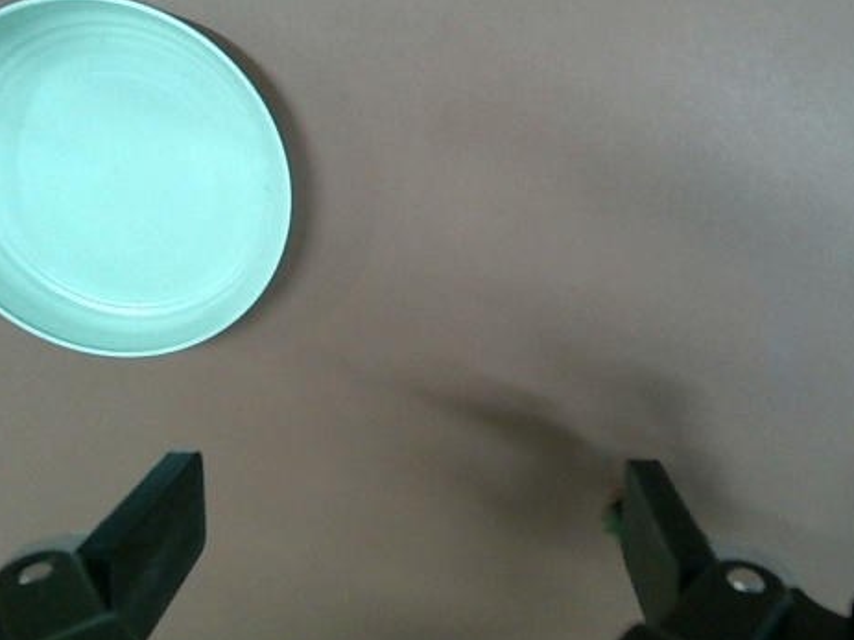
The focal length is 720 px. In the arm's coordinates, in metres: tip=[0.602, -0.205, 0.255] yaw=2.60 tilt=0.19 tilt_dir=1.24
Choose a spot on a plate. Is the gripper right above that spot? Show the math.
Plate: pixel (102, 174)
Spot straight below the gripper: (422, 214)
Gap right in the picture ≈ -0.179 m
Gap up in the picture ≈ 0.029 m
Picture right, in the arm's axes = (cos(yaw), sin(yaw)) = (cos(2.60), sin(2.60)) = (-0.857, 0.516)
Picture up, in the arm's axes = (-sin(yaw), cos(yaw)) = (-0.516, -0.857)
Move = gap right · picture right + gap up · picture up = -0.179 · (-0.857, 0.516) + 0.029 · (-0.516, -0.857) = (0.138, -0.117) m
Goal = tip + move = (0.602, -0.205) + (0.138, -0.117) = (0.740, -0.322) m
Distance to move = √(0.138² + (-0.117)²) = 0.181 m
Lined up (within 0.02 m)? 0.181 ≥ 0.02, so no
